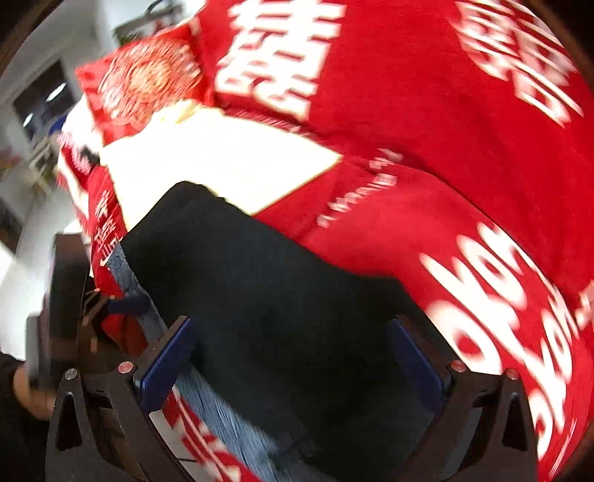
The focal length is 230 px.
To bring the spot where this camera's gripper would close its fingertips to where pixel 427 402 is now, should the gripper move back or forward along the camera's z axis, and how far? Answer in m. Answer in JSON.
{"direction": "back", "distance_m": 0.068}

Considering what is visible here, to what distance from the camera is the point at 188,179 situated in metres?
0.36

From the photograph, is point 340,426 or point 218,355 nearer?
point 340,426

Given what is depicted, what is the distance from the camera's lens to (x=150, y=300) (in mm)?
220

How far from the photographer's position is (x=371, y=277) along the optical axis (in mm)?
203

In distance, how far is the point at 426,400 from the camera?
0.204 ft

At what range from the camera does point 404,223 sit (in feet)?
0.94

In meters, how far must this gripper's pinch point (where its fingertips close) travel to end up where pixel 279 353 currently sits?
0.07

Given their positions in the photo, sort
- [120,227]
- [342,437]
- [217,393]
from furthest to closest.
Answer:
[120,227], [217,393], [342,437]

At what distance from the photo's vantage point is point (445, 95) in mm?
222

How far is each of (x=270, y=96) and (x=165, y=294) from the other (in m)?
0.46

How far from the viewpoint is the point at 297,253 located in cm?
23.5

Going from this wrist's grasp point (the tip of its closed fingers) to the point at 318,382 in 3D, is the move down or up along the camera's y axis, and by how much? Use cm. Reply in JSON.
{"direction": "down", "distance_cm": 7.0}

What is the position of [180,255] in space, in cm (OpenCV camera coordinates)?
(-13.0, 0.3, 24.5)

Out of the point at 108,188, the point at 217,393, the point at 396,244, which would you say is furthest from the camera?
the point at 108,188

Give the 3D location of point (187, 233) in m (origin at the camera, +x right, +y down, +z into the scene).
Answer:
(-0.128, -0.023, 0.260)

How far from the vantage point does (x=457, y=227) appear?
276 millimetres

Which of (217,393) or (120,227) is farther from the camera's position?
(120,227)

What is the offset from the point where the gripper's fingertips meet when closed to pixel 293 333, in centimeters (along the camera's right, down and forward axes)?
(0.1, 3.4, 6.1)

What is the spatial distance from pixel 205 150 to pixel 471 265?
50.4 cm

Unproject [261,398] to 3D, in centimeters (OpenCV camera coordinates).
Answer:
(-2.6, 12.3, 16.3)

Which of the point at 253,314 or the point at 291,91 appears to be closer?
the point at 253,314

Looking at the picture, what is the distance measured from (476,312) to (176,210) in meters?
0.40

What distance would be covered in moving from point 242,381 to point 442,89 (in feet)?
1.47

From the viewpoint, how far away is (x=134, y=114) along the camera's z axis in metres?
0.42

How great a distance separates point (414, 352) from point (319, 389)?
0.362 feet

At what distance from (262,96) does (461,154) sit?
43.2 centimetres
